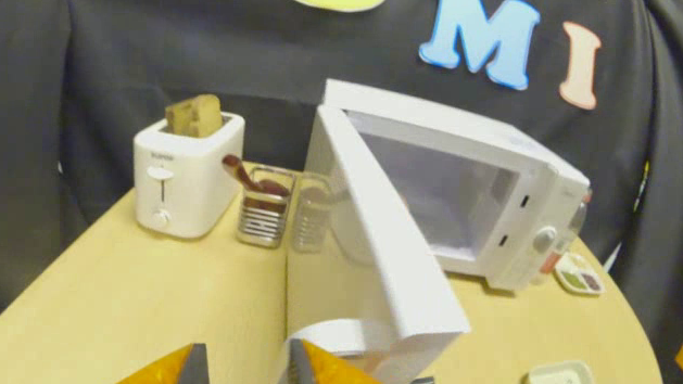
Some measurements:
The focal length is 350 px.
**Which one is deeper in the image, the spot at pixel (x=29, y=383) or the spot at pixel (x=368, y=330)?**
spot at pixel (x=29, y=383)

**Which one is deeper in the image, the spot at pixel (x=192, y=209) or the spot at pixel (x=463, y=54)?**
spot at pixel (x=463, y=54)

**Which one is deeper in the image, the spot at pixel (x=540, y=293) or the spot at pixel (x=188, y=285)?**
spot at pixel (x=540, y=293)

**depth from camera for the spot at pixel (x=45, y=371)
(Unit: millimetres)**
200

